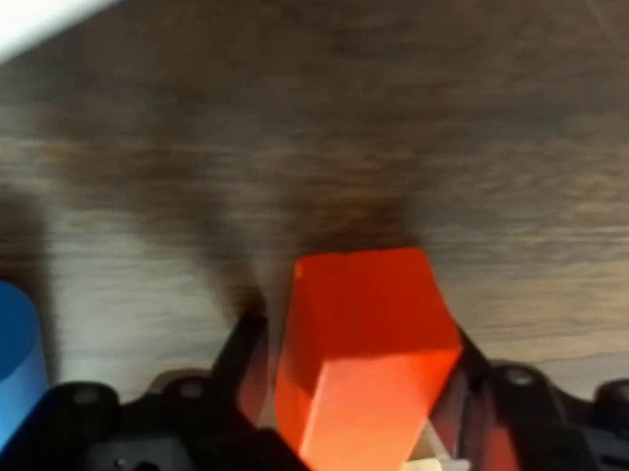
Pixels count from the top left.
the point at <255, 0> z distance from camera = 10.5 cm
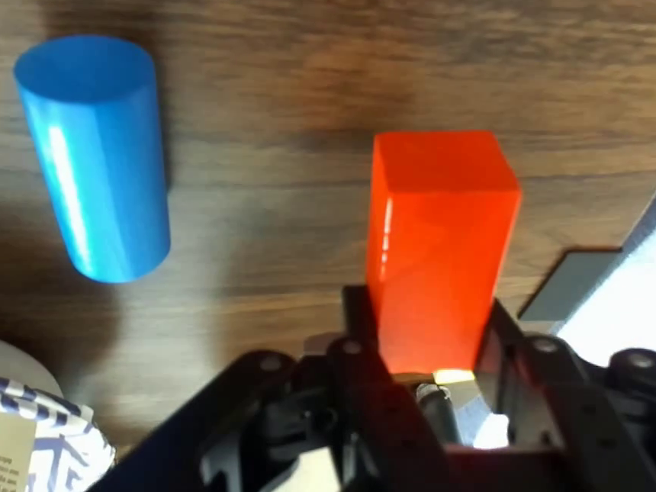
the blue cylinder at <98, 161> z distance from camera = 12.6 cm
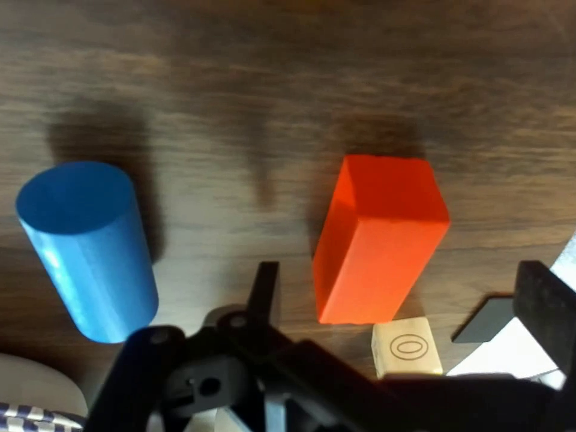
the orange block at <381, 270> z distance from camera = 13.7 cm
